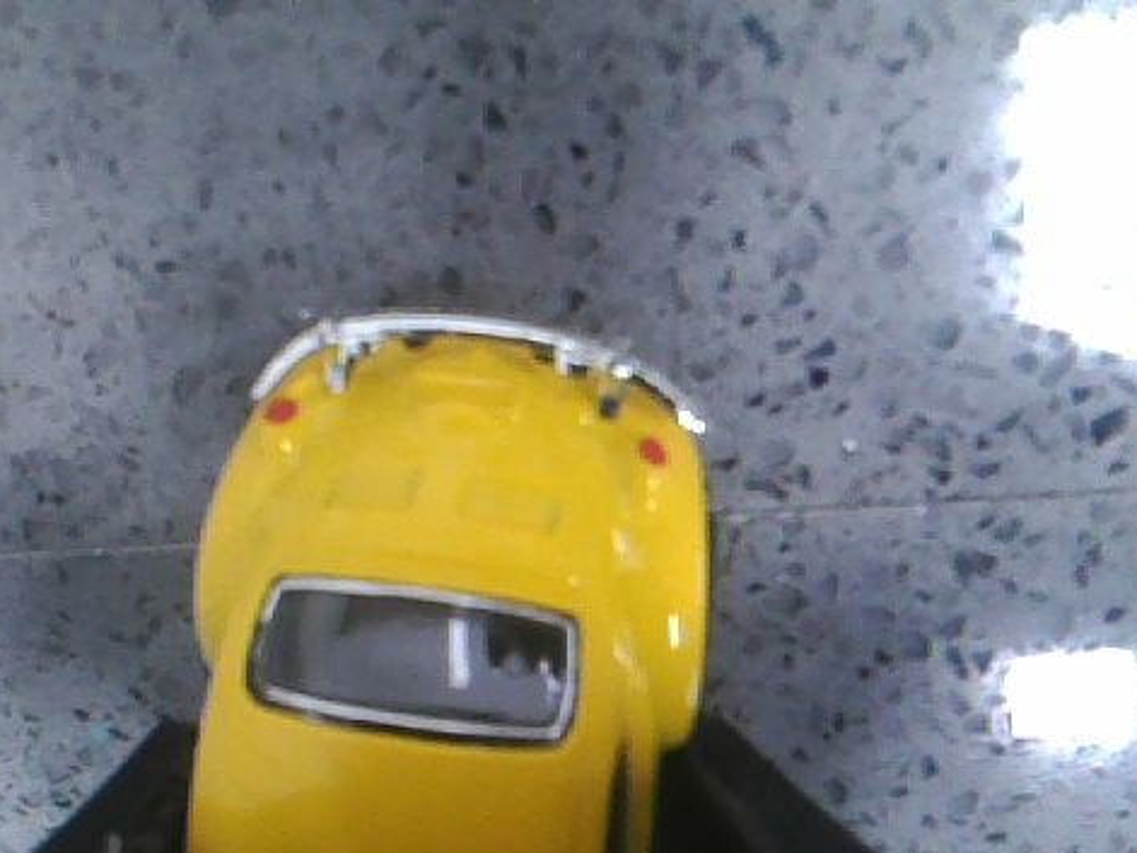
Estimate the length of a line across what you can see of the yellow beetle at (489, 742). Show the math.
Real span ~ 3.8 cm
Opposite edges: (202, 732), (660, 749)
Span in pixels = sqrt((660 - 202)**2 + (749 - 732)**2) = 458 px
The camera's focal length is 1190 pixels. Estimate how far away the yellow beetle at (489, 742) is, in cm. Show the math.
Depth = focal length * real span / span in pixels = 1190 * 3.8 / 458 = 9.9 cm
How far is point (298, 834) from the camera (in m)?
0.089
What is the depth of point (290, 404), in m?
0.108
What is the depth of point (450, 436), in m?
0.101
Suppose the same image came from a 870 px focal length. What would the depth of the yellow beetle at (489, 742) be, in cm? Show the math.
Depth = focal length * real span / span in pixels = 870 * 3.8 / 458 = 7.2 cm
